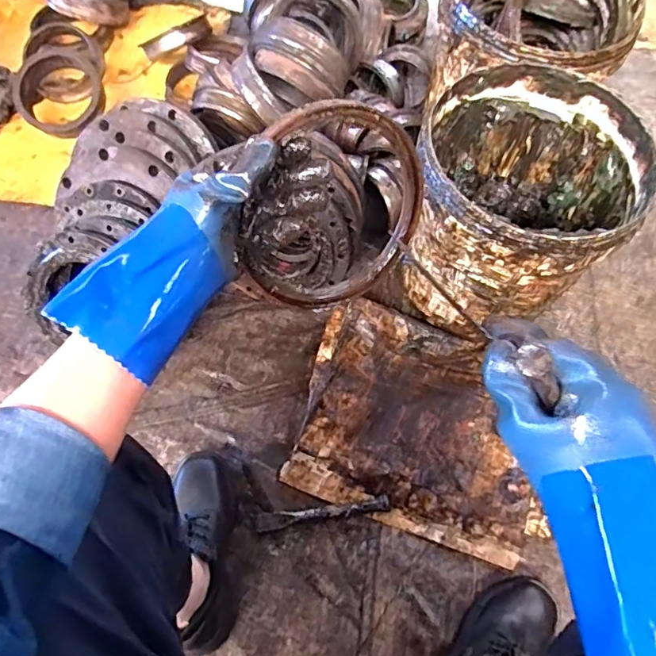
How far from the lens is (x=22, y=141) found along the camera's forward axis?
1.040 metres

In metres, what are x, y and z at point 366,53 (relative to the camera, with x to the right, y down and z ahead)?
(0.073, -0.532, 0.951)

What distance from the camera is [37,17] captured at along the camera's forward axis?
1.073 meters

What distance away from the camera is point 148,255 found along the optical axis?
1.130 feet

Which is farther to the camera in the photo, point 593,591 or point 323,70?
point 323,70

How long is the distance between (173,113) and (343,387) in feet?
1.737

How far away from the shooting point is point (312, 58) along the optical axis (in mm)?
810

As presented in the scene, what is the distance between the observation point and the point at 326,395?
782 mm

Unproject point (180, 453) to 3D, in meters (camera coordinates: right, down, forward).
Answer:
(-0.235, 0.200, 0.790)

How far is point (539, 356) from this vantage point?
262mm

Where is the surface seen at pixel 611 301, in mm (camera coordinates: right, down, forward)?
(503, -47, 880)

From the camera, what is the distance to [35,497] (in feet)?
0.924

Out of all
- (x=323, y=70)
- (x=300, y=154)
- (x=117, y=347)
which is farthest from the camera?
(x=323, y=70)

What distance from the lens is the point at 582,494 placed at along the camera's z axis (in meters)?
0.276

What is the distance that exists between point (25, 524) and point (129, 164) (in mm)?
646

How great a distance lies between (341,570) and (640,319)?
2.157 ft

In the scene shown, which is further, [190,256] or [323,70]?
[323,70]

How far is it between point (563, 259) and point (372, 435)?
37.5 centimetres

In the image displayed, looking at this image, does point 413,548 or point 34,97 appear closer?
point 413,548

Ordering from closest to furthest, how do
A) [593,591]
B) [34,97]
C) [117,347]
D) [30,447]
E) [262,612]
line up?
[593,591], [30,447], [117,347], [262,612], [34,97]

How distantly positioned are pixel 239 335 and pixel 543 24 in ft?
2.309

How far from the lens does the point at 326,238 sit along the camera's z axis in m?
0.774

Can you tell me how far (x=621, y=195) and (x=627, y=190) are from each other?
0.042 ft
